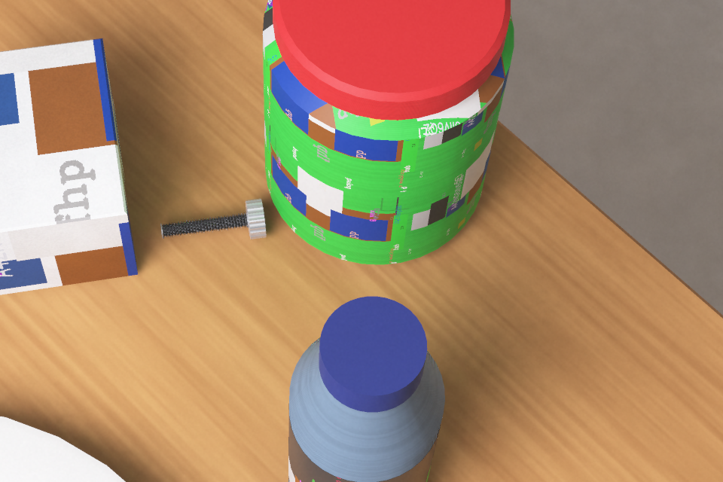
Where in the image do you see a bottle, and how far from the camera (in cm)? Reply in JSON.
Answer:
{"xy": [365, 398], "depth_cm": 46.6}

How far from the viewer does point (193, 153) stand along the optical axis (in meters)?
0.637

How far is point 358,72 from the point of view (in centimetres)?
51.8

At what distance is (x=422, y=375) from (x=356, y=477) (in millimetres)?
44

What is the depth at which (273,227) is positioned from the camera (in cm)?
62.4

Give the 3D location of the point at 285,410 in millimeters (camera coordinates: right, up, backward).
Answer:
(-27, -59, -593)

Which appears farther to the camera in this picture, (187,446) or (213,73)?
(213,73)

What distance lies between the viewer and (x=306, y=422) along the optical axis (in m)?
0.494

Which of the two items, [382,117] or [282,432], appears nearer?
[382,117]

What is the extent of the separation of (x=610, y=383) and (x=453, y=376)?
0.056 metres

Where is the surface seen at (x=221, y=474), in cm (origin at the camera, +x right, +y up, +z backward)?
(-4.8, -8.0, -58.1)

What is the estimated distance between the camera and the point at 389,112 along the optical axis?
52.2 cm

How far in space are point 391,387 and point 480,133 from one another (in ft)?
0.401

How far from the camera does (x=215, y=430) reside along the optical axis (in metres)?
0.588

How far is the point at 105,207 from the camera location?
569 millimetres

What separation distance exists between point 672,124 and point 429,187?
0.958 meters

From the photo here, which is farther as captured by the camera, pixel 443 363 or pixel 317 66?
pixel 443 363

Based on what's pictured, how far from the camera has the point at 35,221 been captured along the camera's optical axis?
0.566 metres
